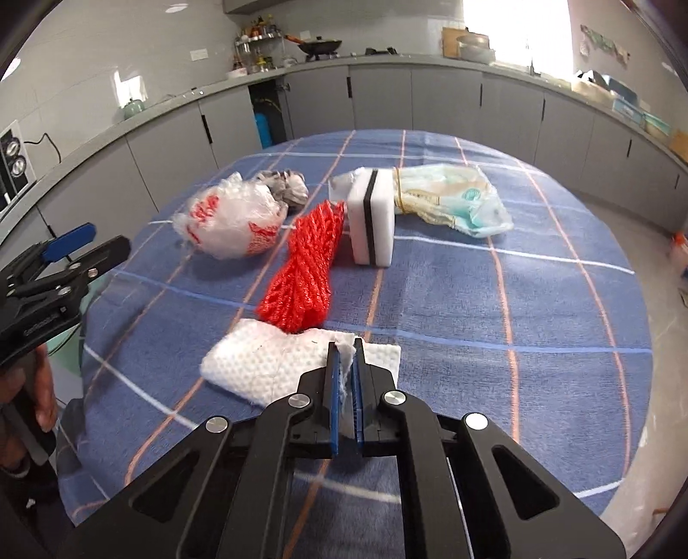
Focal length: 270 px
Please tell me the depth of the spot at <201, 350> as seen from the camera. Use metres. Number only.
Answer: 0.157
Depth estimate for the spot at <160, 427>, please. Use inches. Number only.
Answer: 4.5
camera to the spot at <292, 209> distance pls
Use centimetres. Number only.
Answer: 26.5
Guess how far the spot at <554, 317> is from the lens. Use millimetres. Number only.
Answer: 138
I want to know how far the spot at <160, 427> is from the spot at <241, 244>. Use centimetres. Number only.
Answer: 14.1
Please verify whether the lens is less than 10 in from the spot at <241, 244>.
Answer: Yes
